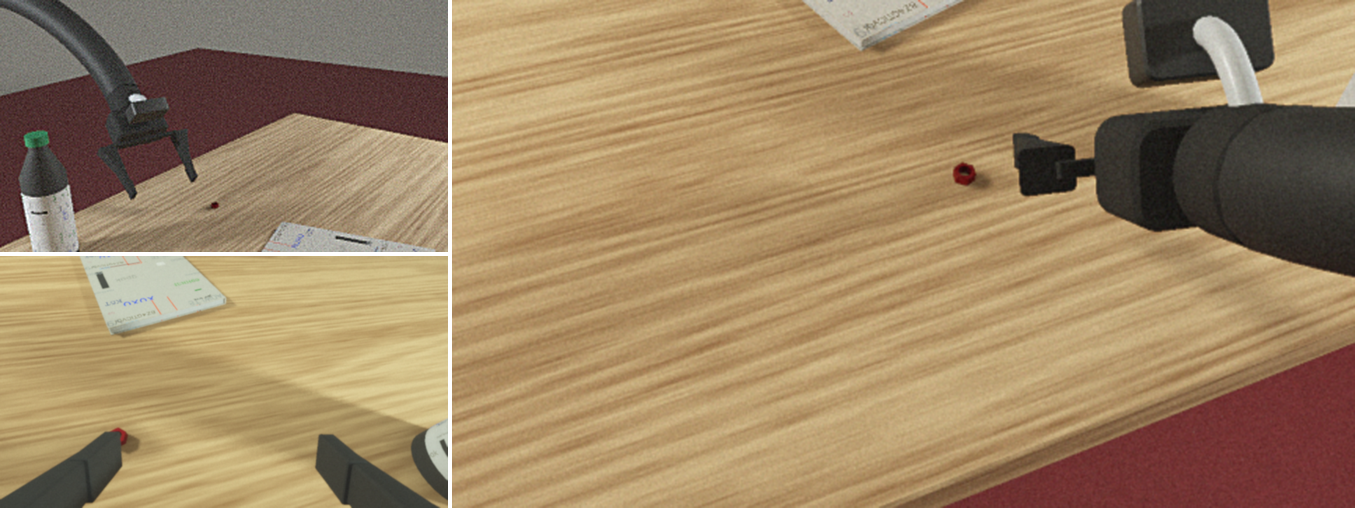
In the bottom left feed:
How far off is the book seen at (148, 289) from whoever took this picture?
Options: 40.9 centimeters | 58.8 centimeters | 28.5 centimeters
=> 28.5 centimeters
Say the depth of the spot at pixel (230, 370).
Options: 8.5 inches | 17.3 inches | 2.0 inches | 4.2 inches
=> 8.5 inches
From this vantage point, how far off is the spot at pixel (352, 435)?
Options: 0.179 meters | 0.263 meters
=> 0.179 meters
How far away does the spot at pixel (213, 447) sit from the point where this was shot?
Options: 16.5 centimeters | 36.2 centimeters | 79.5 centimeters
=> 16.5 centimeters
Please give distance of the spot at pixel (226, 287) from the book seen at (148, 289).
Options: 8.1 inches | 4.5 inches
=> 4.5 inches
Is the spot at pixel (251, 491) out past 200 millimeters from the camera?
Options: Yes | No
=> No
